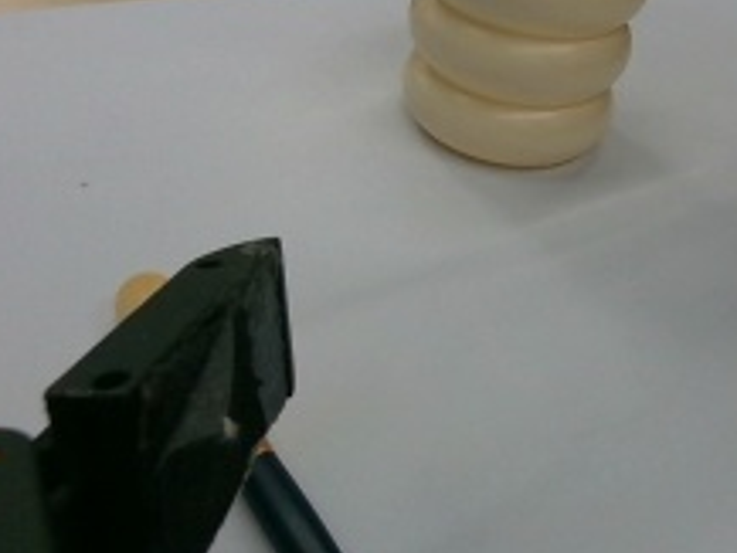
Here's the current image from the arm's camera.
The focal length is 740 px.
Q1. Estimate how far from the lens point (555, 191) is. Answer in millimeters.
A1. approx. 325 millimetres

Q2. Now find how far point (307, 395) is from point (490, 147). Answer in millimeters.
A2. approx. 143 millimetres

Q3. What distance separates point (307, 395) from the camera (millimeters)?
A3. approx. 238 millimetres

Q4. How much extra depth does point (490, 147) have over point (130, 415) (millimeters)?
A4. approx. 249 millimetres

